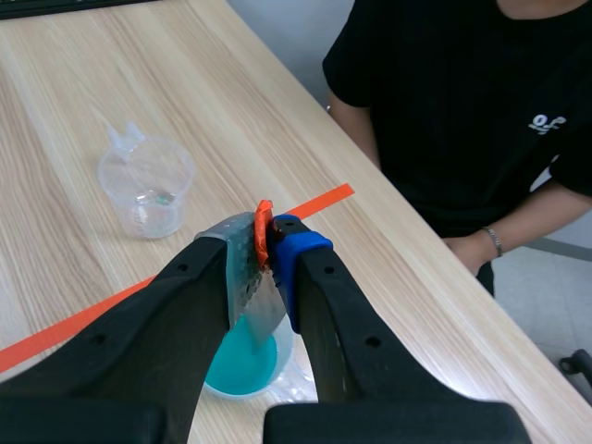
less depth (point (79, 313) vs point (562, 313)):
point (79, 313)
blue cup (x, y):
(242, 365)
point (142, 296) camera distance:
75 mm
